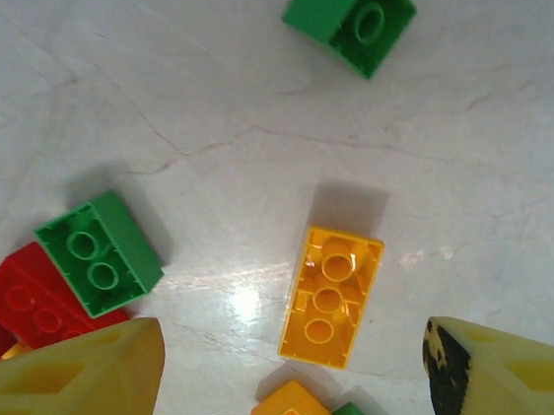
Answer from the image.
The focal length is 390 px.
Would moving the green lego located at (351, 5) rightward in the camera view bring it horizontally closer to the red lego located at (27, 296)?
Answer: No.
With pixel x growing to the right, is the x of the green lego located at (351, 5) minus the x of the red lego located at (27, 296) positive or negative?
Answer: Positive.
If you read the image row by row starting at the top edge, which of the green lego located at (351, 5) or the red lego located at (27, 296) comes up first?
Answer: The green lego.
